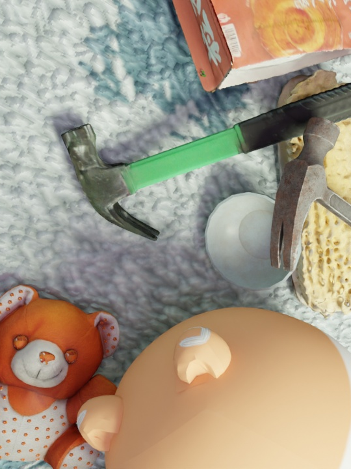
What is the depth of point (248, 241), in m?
0.62
